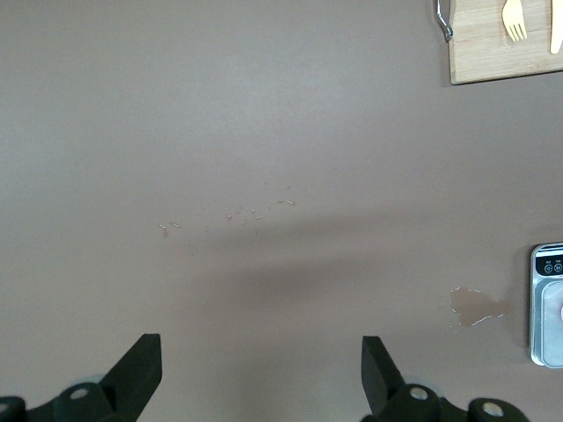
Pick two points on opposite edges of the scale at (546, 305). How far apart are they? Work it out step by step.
True size ~ 20.1 cm
Edge pixels: (546, 243), (546, 366)
Size in pixels = 366 - 243 = 123 px
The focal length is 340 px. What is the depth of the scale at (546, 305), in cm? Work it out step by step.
Distance = focal length * true size / size in pixels = 340 * 20.1 / 123 = 55.6 cm
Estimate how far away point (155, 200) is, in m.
0.528
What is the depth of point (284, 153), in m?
0.512
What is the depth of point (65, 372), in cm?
58.7
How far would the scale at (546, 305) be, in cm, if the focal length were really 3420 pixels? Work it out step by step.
Distance = focal length * true size / size in pixels = 3420 * 20.1 / 123 = 558.9 cm
